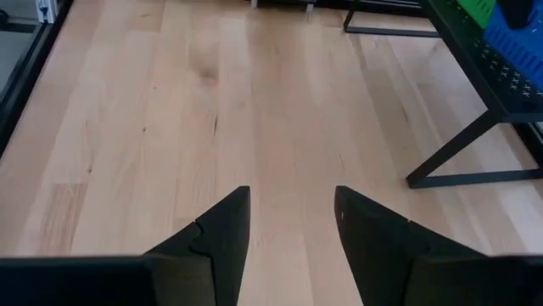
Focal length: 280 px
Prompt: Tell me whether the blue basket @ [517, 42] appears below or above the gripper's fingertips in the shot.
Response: above

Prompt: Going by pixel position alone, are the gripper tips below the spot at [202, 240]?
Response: no

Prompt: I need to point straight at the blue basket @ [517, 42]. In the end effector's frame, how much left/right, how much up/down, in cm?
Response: 20.3 centimeters to the right; 6.0 centimeters up

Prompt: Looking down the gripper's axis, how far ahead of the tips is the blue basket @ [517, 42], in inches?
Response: 6.3 inches

